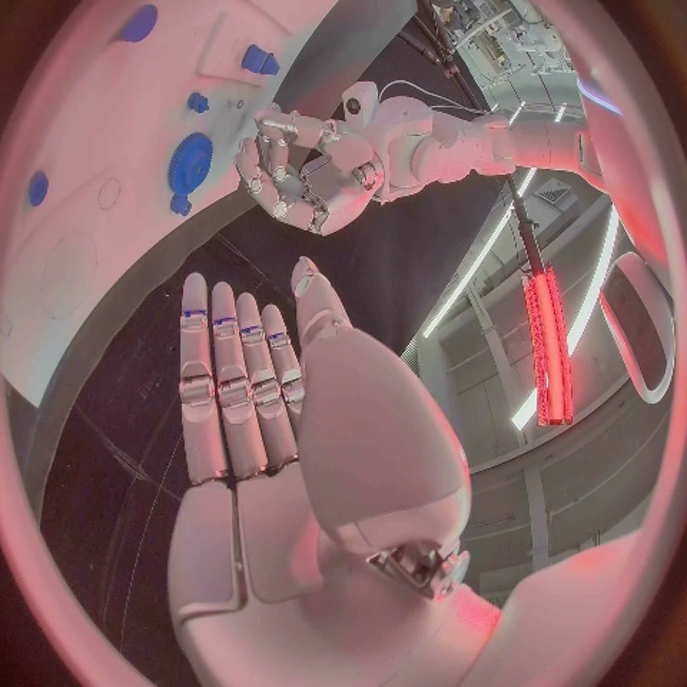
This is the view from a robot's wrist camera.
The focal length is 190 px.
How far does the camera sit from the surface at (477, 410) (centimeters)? 205.4 cm
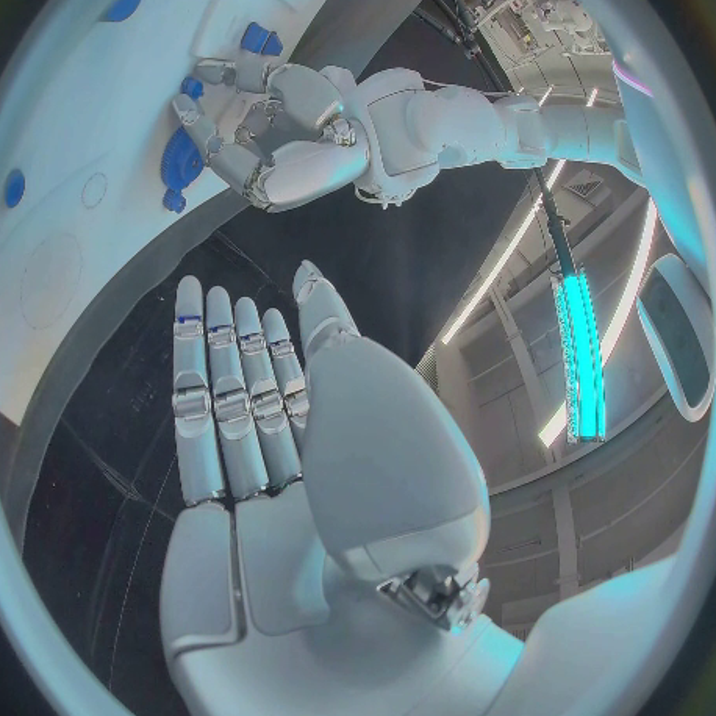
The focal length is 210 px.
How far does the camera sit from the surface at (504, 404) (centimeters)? 223.8 cm
